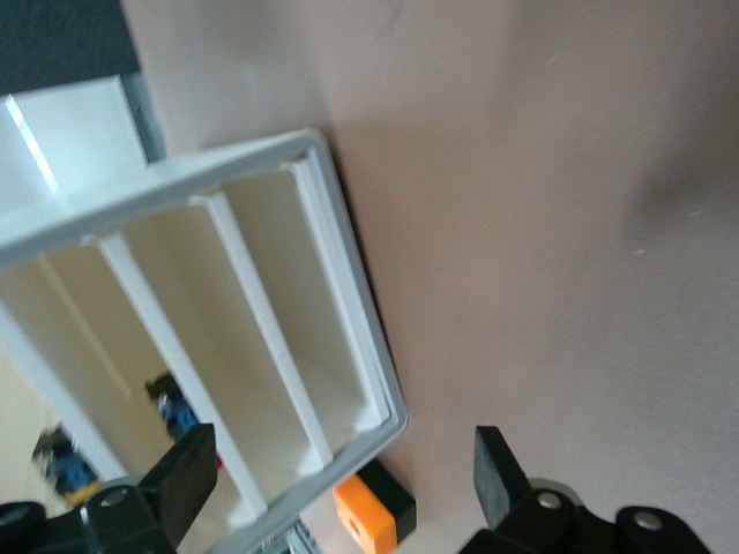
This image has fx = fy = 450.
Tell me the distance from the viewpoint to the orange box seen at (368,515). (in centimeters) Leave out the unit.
48.9
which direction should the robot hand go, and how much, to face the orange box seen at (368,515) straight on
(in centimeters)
0.5 right, then 22.2 down
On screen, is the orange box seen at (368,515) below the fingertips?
yes
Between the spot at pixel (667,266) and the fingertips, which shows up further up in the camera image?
the spot at pixel (667,266)
